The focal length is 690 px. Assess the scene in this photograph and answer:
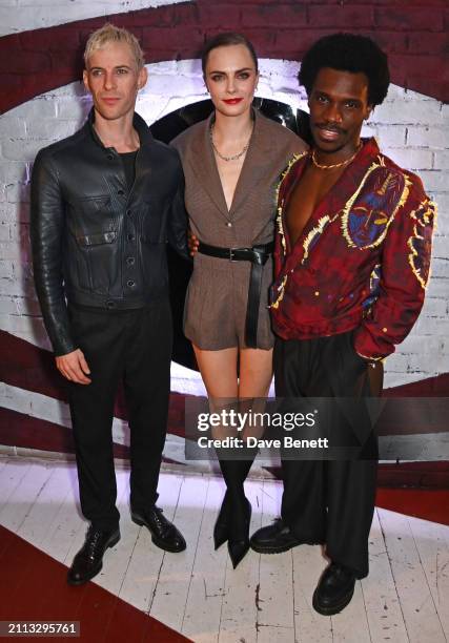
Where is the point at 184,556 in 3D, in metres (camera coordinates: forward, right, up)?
(2.75, -0.16, -0.93)

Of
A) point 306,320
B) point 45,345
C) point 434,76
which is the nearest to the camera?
point 306,320

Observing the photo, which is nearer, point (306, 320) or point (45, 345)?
point (306, 320)

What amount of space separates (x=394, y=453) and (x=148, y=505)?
3.93 ft

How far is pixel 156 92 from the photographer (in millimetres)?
2902

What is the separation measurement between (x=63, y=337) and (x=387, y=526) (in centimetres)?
160

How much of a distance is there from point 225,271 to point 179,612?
47.9 inches

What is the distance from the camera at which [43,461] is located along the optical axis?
348cm

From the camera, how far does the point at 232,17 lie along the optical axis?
2.77 meters

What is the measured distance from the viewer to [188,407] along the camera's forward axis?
3.32m

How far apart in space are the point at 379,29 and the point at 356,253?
1085 mm

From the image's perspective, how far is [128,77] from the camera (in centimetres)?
230

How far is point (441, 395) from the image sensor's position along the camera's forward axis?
3146 mm

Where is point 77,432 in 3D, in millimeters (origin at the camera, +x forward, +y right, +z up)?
(2590, -551, -415)

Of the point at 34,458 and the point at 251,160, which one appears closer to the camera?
the point at 251,160

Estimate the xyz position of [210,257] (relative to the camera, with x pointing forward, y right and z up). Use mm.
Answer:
(2508, -50, 231)

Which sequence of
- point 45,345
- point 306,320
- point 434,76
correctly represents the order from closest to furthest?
point 306,320, point 434,76, point 45,345

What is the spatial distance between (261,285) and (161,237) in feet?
1.32

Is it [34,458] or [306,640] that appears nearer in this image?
[306,640]

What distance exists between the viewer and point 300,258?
2268 millimetres

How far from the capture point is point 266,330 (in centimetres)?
254

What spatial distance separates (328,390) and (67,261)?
39.9 inches

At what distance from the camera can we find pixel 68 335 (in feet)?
7.91
